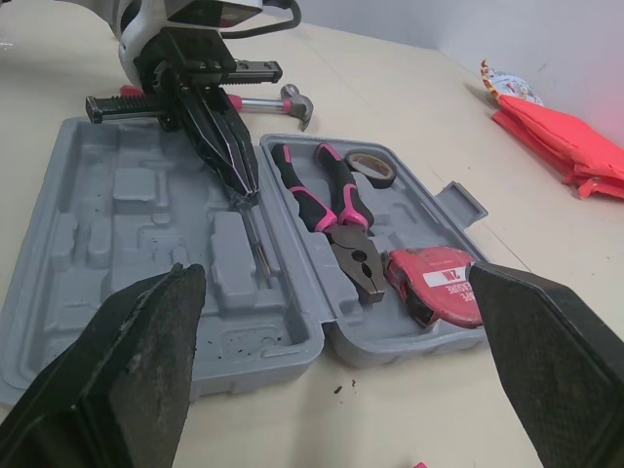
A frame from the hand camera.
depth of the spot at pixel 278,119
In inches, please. 14.8
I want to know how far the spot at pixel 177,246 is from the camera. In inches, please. 7.5
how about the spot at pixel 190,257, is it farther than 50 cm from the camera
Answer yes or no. no
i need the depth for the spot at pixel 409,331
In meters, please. 0.197
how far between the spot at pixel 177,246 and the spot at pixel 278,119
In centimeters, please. 22.2
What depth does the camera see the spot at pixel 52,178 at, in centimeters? 19.8
